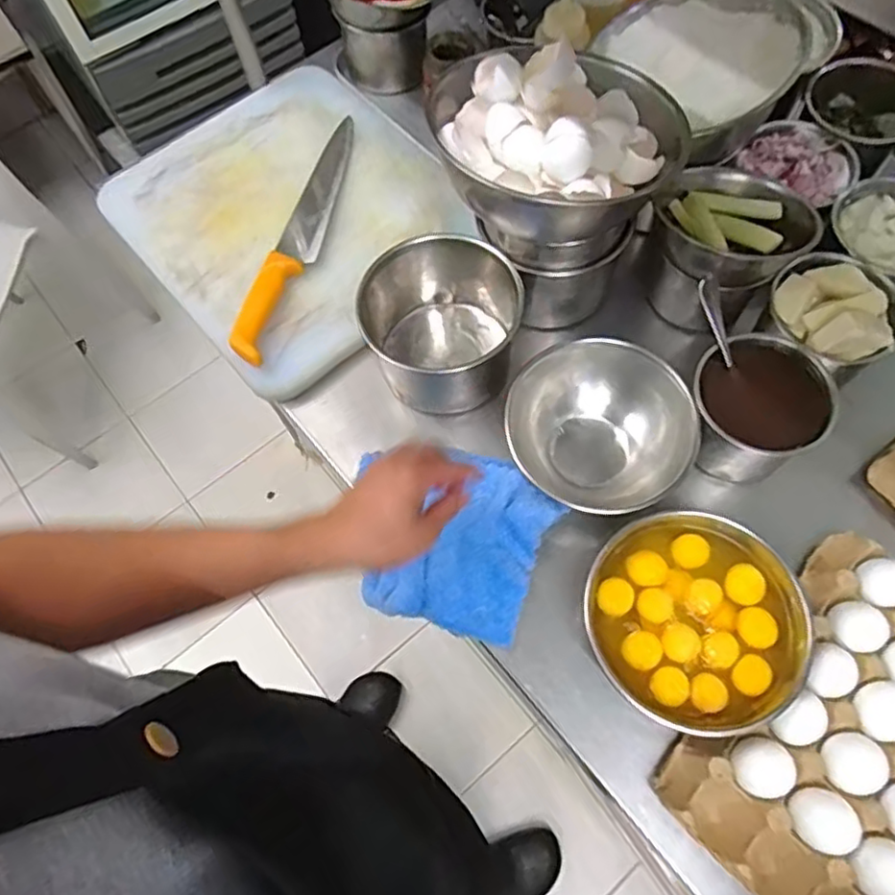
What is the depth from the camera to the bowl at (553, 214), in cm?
58.0
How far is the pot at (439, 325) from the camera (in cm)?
65.5
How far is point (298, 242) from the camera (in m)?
0.717
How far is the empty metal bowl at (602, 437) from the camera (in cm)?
61.0
